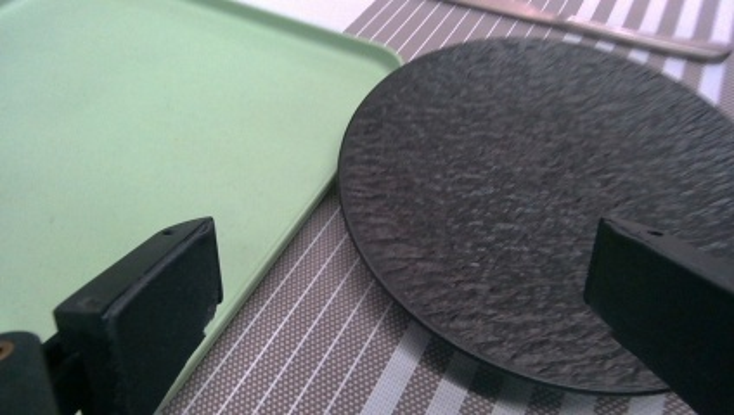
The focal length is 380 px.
In three-dimensional space, how far apart are the point at (411, 344) and the point at (369, 234)? Use m. A rough figure will do. Leave out the unit.

0.05

What's the z-distance of the point at (426, 140) from the camera? Use m. A rough figure will do. Leave out the unit.

0.21

Estimate the distance that separates the point at (485, 61) and the point at (489, 315). Use m. A rough figure will do. Leave out the unit.

0.16

Could you check if the point at (411, 344) is closer to the camera than 0.09 m? True or false?

False.

How big is the depth gap between the point at (485, 61) and the point at (251, 270)? Use m. A rough figure will do. Leave out the unit.

0.05

If I'm looking through this camera, how far away is the point at (489, 315)? Use m. A rough figure will do. Leave out the unit.

0.16

The point at (369, 234) closer than 0.3 m to the lens? True or false?

True.

What's the 3D distance the point at (698, 229) to the point at (251, 270)? Use m. A rough figure will do. Leave out the unit.

0.22

